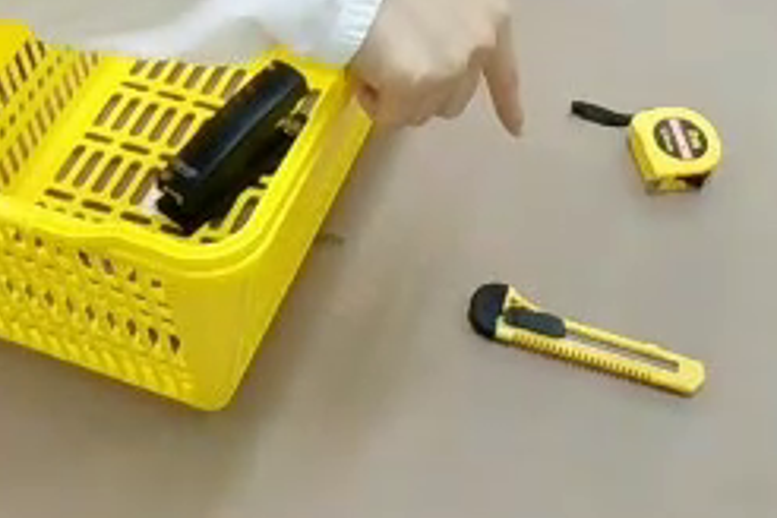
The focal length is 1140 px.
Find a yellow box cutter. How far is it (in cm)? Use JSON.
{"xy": [506, 317], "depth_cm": 66.9}
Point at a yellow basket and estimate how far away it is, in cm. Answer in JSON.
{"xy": [1, 156], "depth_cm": 67.1}
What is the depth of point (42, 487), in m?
0.608
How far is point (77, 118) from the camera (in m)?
0.729
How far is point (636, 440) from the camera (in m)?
0.644
